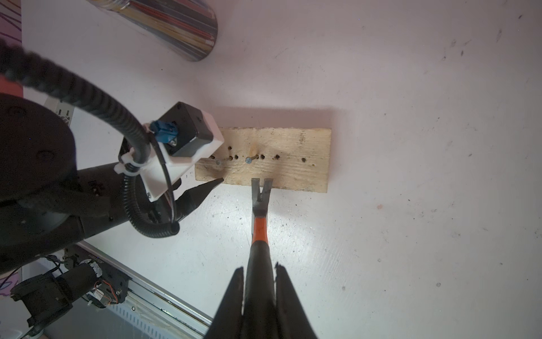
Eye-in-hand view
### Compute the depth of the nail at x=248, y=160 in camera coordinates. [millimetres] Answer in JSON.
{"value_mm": 273}

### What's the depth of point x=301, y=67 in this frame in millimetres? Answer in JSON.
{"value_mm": 272}

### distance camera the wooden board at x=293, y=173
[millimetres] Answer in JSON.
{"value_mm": 260}

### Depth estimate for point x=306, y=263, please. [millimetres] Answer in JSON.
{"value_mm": 315}

